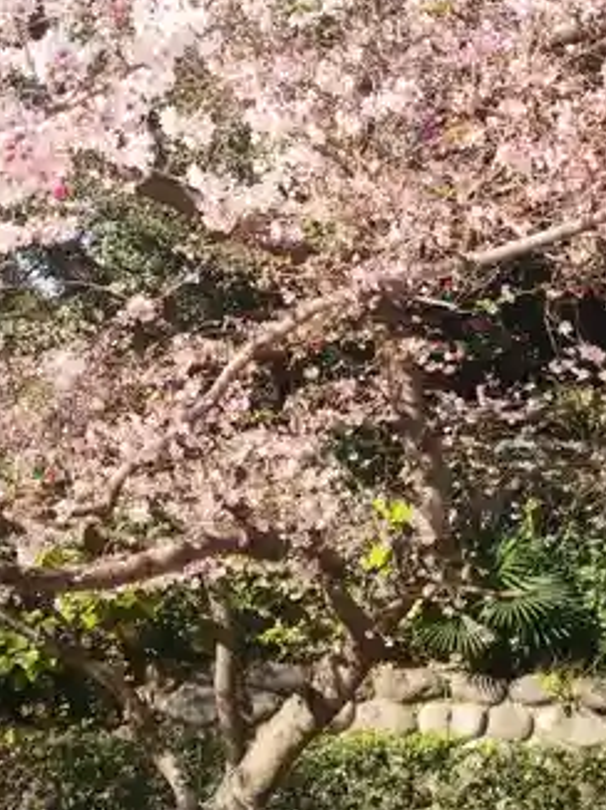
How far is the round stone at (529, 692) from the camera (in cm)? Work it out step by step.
Edge pixels: (508, 692), (555, 688)
Physical size ≈ 23.8 cm
Size in pixels = √((555 - 508)² + (692 - 688)²) = 47 px
Focal length ≈ 1370 px
Distance from the camera = focal length × physical size / size in pixels = 1370 × 23.8 / 47 = 693.7 cm
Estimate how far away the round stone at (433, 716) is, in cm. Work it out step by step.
Edge pixels: (433, 701), (433, 735)
Physical size ≈ 17.1 cm
Size in pixels = 735 - 701 = 34 px
Distance from the camera = focal length × physical size / size in pixels = 1370 × 17.1 / 34 = 689.0 cm
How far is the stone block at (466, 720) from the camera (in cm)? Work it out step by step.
Edge pixels: (449, 720), (486, 720)
Physical size ≈ 18.3 cm
Size in pixels = 486 - 449 = 37 px
Distance from the camera = focal length × physical size / size in pixels = 1370 × 18.3 / 37 = 677.6 cm
